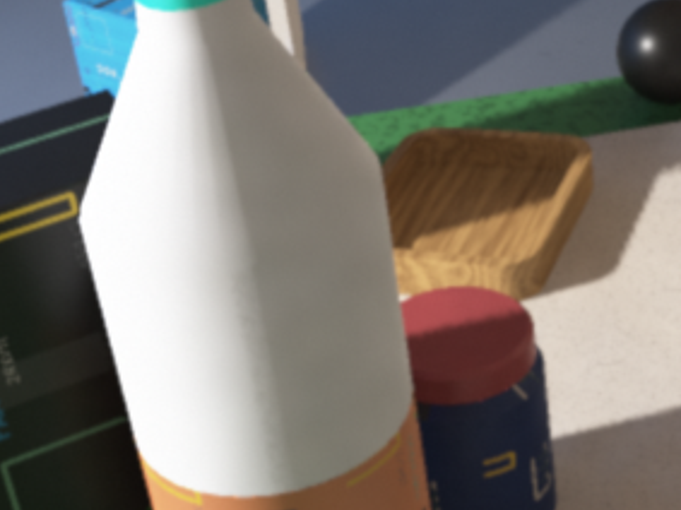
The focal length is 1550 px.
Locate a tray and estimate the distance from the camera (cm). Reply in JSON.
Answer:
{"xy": [484, 208], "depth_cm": 87.2}

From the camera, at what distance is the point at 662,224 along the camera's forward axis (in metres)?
0.837

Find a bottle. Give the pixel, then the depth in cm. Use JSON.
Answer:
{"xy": [268, 381], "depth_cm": 43.0}

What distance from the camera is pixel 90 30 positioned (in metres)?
0.807

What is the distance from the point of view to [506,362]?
1.943 feet

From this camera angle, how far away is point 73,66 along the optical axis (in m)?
2.849

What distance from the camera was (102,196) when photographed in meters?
0.428

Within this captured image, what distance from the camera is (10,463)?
0.513 metres

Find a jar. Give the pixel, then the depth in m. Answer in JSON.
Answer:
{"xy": [480, 419], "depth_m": 0.595}

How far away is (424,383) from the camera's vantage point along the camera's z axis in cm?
59.2

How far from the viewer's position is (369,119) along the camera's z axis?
99.6cm
